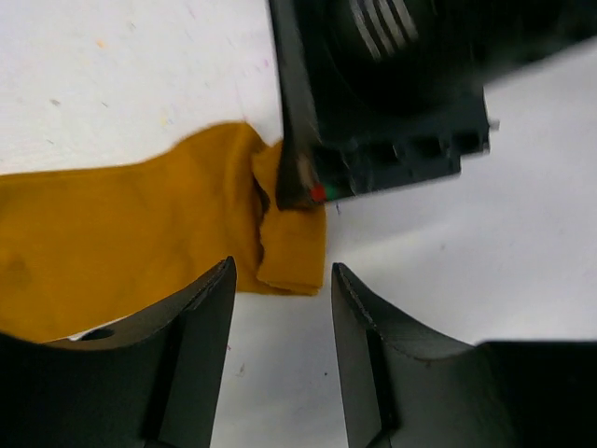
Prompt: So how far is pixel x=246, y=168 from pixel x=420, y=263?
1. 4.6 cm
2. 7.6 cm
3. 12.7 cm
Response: 3

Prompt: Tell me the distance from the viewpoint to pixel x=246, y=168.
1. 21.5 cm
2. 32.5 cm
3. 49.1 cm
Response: 1

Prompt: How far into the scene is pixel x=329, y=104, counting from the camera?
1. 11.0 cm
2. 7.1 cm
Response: 1

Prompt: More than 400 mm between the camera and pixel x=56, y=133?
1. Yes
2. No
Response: 2

